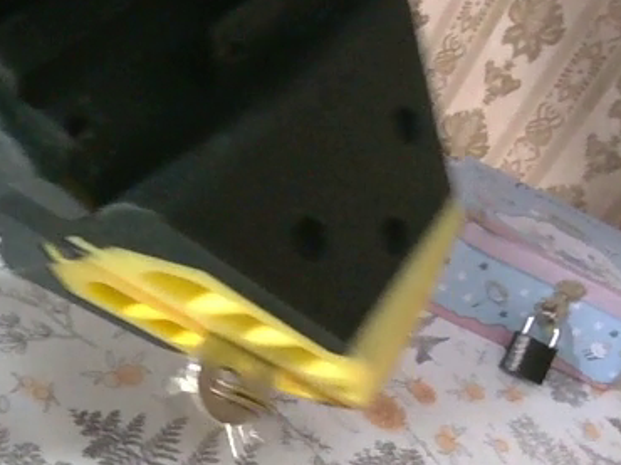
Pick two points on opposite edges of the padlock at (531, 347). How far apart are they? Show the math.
Actual size ≈ 3.1 cm
Endpoints: (512, 338), (553, 358)
Apparent size = sqrt((553 - 512)^2 + (358 - 338)^2) = 46 px
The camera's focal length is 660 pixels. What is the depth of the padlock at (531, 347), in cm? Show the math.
Depth = focal length * actual size / apparent size = 660 * 3.1 / 46 = 44.5 cm
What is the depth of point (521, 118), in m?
0.695
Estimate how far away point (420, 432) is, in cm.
38.2
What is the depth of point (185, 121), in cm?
8.2
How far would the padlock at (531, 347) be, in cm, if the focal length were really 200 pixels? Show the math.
Depth = focal length * actual size / apparent size = 200 * 3.1 / 46 = 13.5 cm
